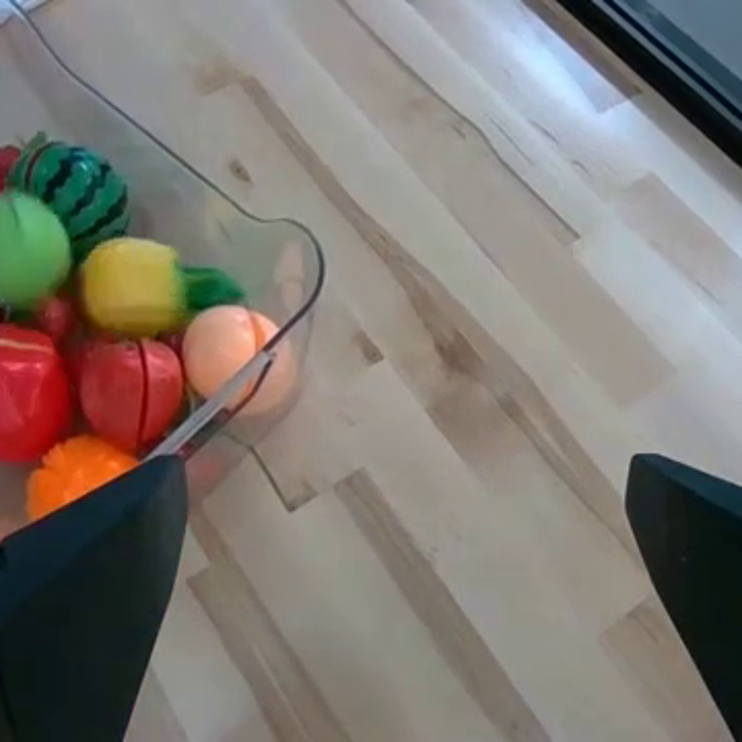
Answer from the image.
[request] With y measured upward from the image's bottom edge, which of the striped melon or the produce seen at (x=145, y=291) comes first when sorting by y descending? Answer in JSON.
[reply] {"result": "the striped melon"}
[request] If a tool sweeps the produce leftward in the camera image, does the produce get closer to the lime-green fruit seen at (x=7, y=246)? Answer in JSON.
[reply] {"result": "yes"}
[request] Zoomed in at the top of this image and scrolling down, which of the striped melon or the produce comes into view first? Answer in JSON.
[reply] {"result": "the striped melon"}
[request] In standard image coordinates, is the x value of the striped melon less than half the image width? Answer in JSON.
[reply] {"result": "yes"}
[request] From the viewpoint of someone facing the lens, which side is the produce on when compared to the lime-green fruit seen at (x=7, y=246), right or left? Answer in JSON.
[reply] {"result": "left"}
